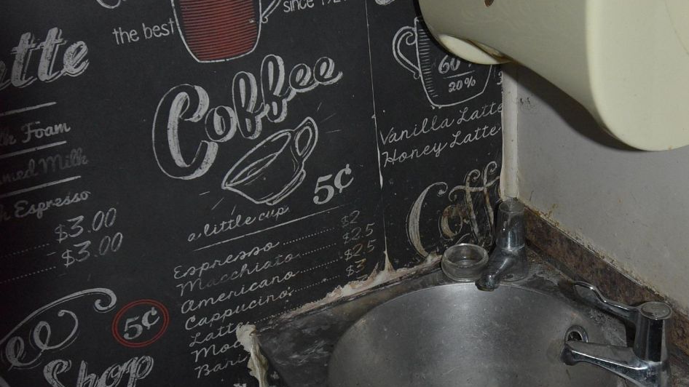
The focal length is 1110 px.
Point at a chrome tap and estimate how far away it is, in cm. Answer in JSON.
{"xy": [625, 359], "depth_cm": 92.7}
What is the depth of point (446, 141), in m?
1.081
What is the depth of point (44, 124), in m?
0.853
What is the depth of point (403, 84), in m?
1.026
